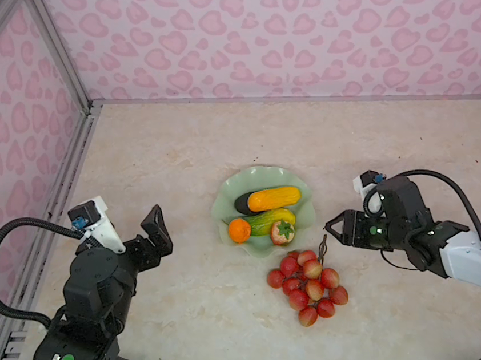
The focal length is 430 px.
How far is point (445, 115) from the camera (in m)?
1.21
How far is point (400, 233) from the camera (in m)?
0.73
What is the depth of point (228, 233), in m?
0.91
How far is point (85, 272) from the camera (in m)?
0.52
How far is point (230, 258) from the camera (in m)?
0.93
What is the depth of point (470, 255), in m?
0.59
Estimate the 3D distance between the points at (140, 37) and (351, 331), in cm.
85.0
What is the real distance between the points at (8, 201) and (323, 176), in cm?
72.1
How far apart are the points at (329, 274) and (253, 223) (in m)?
0.20
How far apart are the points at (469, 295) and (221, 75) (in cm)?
80.8
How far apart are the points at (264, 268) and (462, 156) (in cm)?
59.6
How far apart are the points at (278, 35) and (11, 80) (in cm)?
63.3
